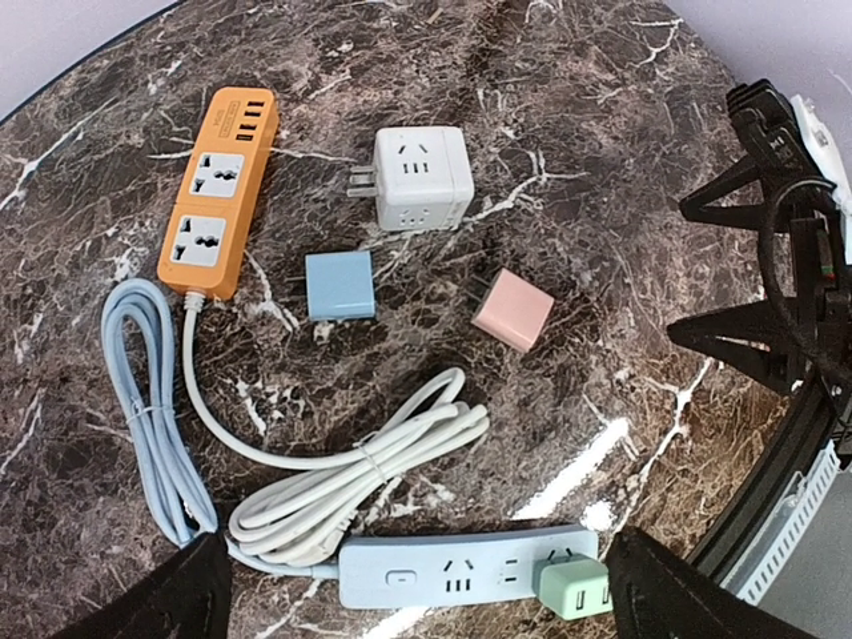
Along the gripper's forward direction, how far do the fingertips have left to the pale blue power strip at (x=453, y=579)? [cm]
10.4 cm
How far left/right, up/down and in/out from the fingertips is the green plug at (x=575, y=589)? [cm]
right 8.8 cm, down 14.0 cm and forward 7.6 cm
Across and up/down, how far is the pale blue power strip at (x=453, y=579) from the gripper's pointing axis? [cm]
right 2.1 cm and down 16.3 cm
